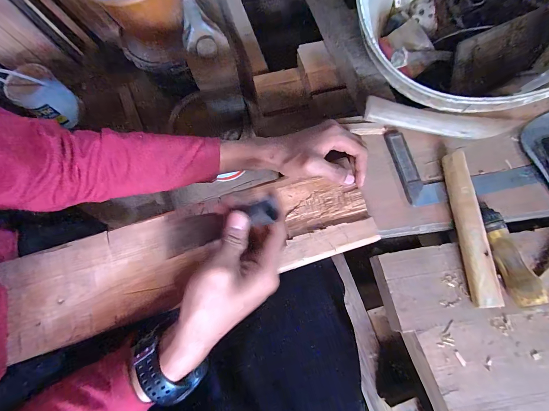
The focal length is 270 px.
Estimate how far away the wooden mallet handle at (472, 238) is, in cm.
34.9
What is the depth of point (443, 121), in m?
0.39
